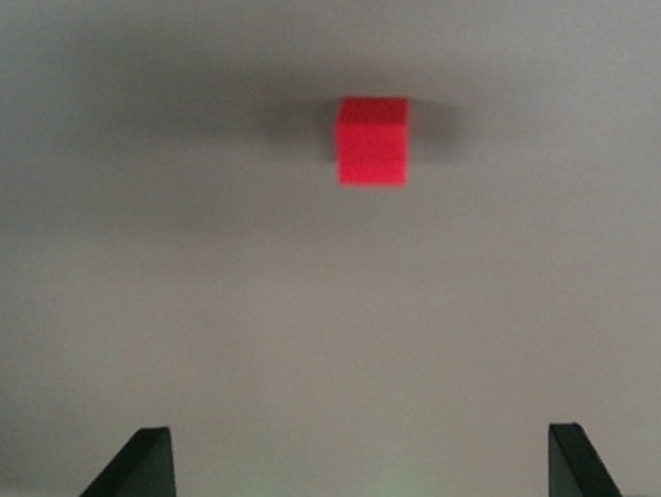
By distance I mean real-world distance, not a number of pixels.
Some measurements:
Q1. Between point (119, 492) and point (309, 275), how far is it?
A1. Estimated: 28.8 cm.

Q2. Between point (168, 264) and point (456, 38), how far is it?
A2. Estimated: 23.3 cm.

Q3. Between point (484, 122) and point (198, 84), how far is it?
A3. Estimated: 15.5 cm.

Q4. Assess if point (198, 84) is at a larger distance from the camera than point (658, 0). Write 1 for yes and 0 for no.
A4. 1

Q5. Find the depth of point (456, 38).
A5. It's about 31.0 cm away.

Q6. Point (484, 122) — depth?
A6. Somewhere near 33.4 cm.

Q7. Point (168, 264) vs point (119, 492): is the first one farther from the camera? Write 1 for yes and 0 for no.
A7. 1

